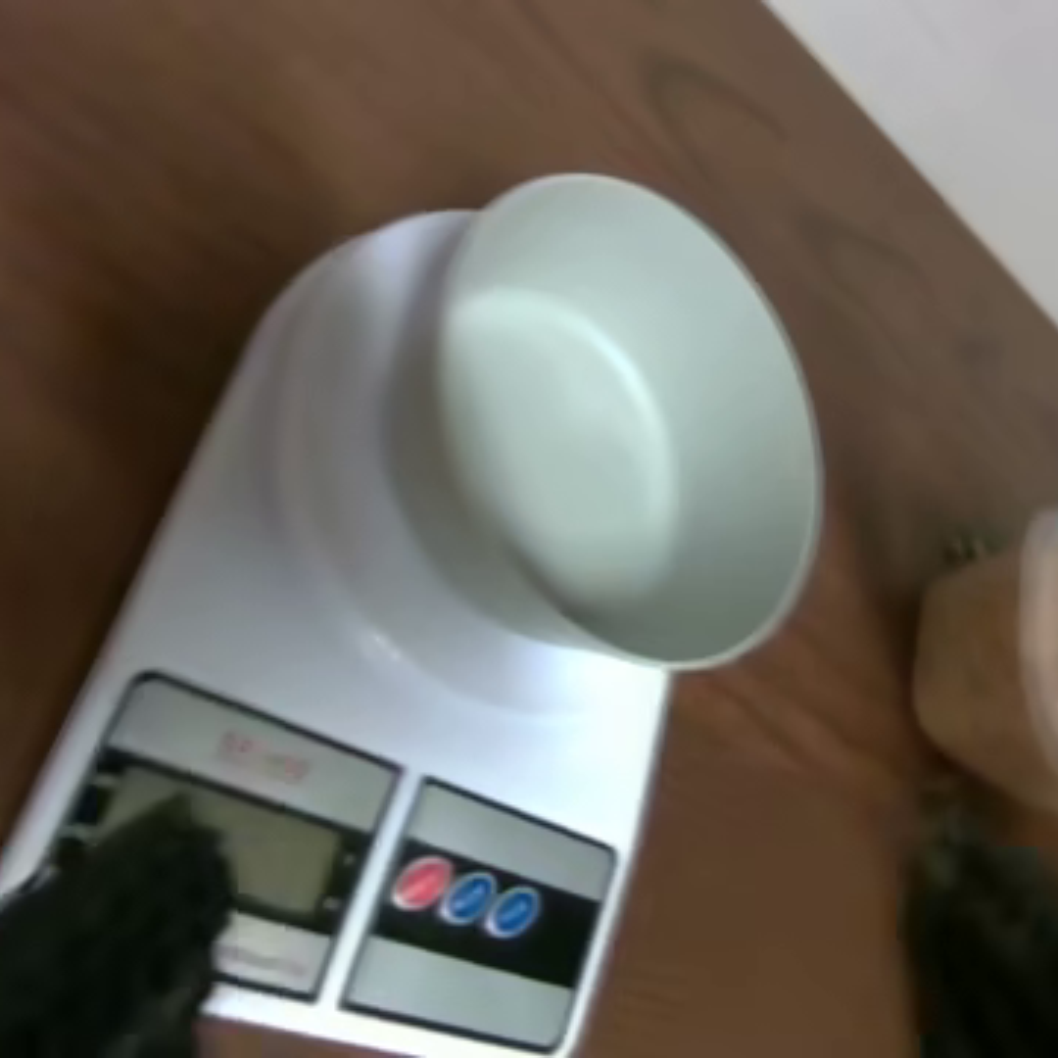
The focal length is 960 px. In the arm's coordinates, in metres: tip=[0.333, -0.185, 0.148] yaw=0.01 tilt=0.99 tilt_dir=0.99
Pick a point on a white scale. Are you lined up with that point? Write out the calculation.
White scale: pixel (407, 750)
Where the gripper would land, going straight down: (108, 844)
Gap right in the picture ≈ 0.059 m
Gap up in the picture ≈ 0.022 m
Picture right, in the arm's axes = (cos(yaw), sin(yaw)) = (cos(0.01), sin(0.01)) = (1.000, 0.010)
Picture up, in the arm's axes = (-sin(yaw), cos(yaw)) = (-0.010, 1.000)
Move = gap right · picture right + gap up · picture up = 0.059 · (1.000, 0.010) + 0.022 · (-0.010, 1.000) = (0.059, 0.023) m
New position = tip + move = (0.333, -0.185) + (0.059, 0.023) = (0.392, -0.162) m
Length of the move = √(0.059² + 0.023²) = 0.063 m
Lined up (within 0.02 m)? 0.063 ≥ 0.02, so no
